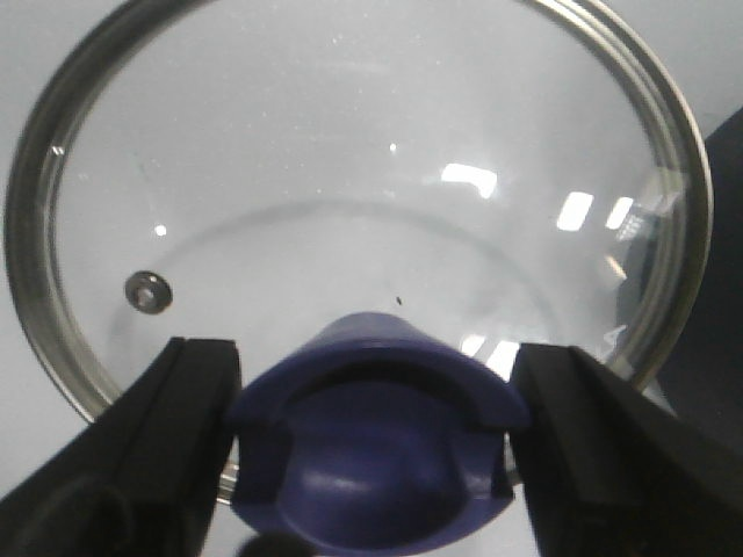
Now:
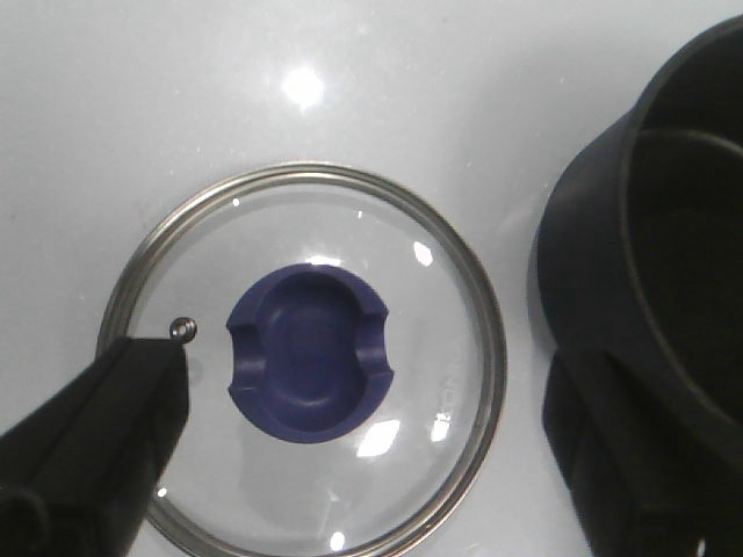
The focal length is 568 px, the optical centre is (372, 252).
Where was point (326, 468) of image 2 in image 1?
hidden
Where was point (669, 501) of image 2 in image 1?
on the gripper
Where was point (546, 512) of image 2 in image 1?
hidden
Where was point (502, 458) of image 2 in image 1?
hidden
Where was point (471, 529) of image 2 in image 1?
[508, 531]
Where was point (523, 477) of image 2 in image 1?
hidden
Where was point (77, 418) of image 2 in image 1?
on the gripper
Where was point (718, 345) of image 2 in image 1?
out of view
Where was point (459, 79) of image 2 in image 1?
out of view
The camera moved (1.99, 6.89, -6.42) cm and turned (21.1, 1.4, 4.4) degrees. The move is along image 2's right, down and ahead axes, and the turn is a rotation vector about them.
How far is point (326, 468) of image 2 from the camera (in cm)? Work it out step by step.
In image 1: hidden, so can't triangulate
Depth by eye ≈ 24.3 cm
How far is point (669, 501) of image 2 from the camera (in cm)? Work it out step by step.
In image 1: it moves with the camera, so can't triangulate
Depth by eye ≈ 7.2 cm
